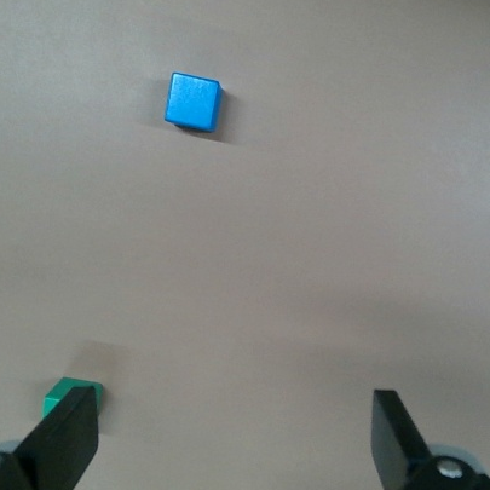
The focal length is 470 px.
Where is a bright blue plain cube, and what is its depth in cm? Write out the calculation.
Location: (192, 96)
Opposite edges: (188, 127), (198, 76)
Size in the image = √((198 - 188)² + (127 - 76)²) = 52 px
Real size ≈ 5.3 cm
Depth = focal length · real size / size in the image = 470 · 5.3 / 52 = 47.9 cm
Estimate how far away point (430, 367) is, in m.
0.579
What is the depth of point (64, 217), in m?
0.543
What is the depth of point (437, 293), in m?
0.565
